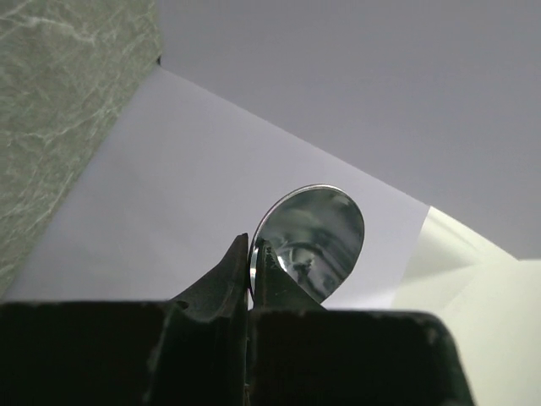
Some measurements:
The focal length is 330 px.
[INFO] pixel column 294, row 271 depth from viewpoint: 17.7 cm
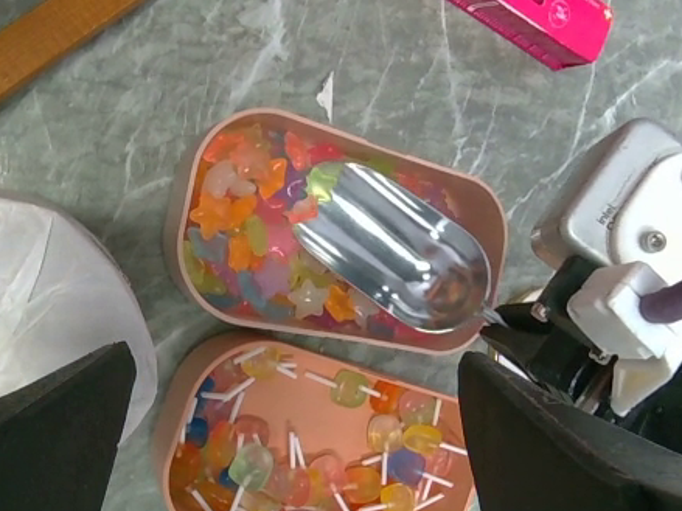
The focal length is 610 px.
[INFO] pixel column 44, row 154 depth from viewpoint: 27.4 cm
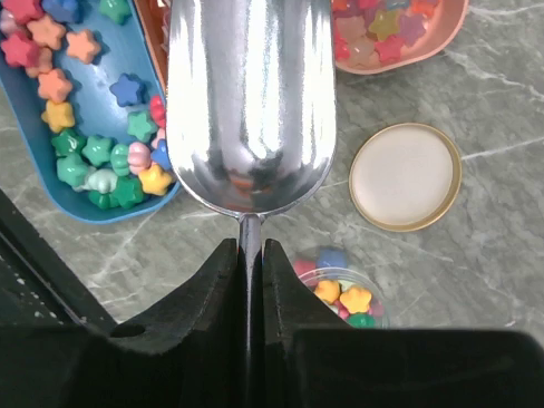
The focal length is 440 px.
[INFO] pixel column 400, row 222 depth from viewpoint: 35.5 cm
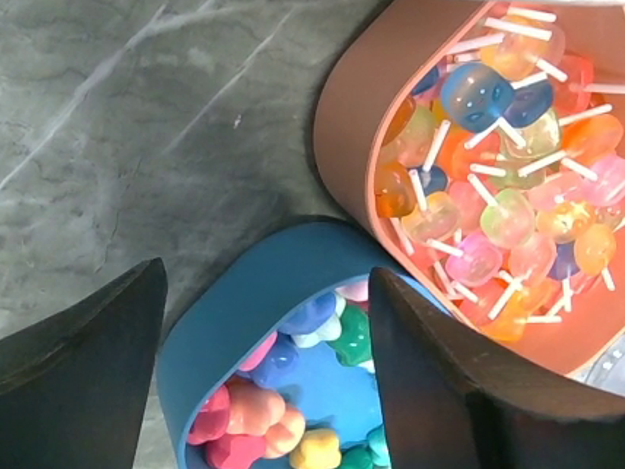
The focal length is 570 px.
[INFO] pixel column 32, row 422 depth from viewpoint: 7.2 cm
